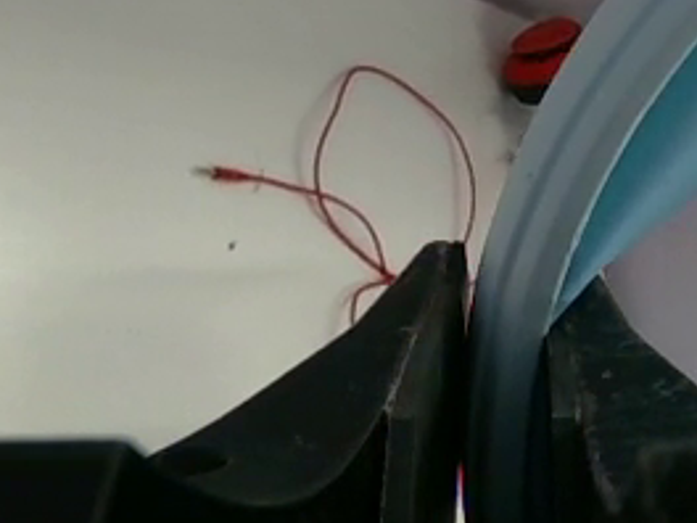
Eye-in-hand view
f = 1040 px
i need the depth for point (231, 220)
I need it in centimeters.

Point (231, 220) sits about 61.4 centimeters away.

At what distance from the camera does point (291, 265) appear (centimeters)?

Estimated at 64.6 centimeters.

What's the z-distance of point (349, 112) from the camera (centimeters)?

71.6 centimeters.

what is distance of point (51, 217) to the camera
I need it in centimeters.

It's about 52.5 centimeters away.

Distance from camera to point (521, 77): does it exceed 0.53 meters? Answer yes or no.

yes

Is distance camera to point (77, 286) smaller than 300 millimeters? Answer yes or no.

no

